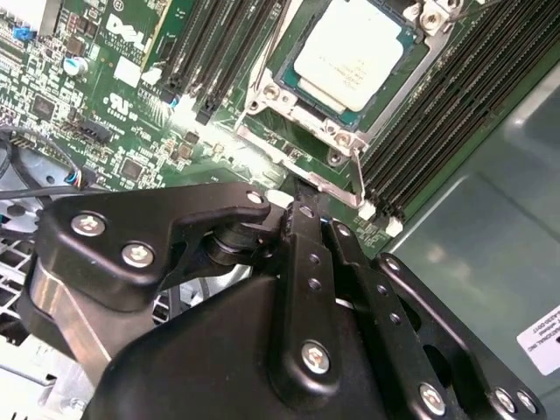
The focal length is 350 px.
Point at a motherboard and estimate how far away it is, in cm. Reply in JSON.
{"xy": [362, 98], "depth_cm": 18.0}
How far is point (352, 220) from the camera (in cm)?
22.2
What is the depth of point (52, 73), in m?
0.190
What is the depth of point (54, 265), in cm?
6.8
